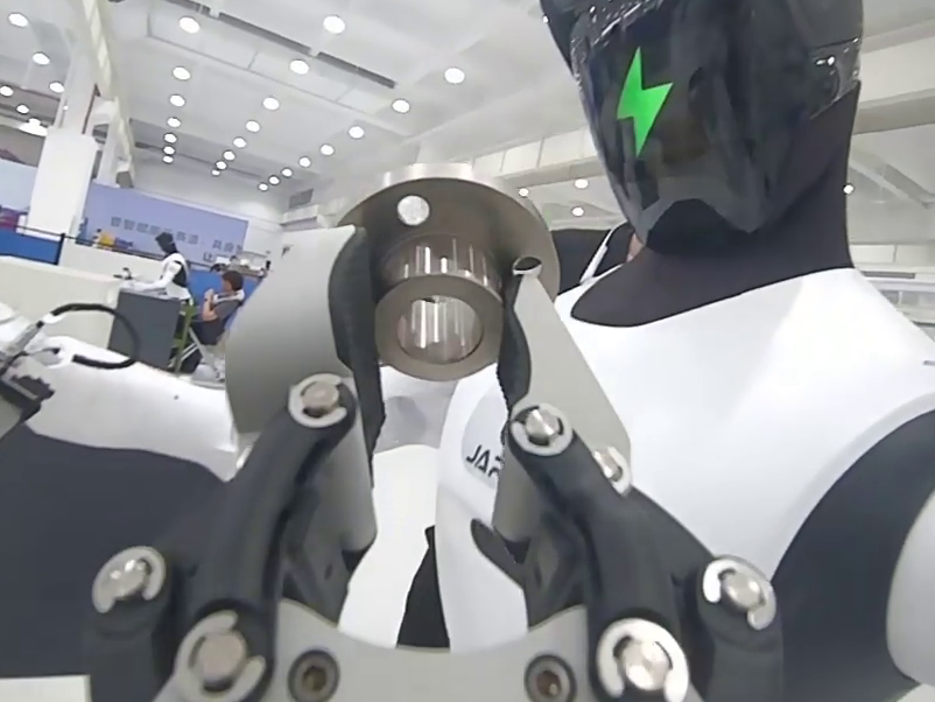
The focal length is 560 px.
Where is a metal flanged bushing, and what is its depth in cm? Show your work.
Pixel: (445, 238)
Edges: (428, 165), (485, 366)
Span in the image = √((485 − 428)² + (366 − 165)²) = 209 px
Physical span ≈ 5.0 cm
Distance = focal length × physical span / span in the image = 560 × 5.0 / 209 = 13.4 cm
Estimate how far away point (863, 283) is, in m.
0.313
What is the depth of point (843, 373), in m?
0.249
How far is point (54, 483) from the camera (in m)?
1.095
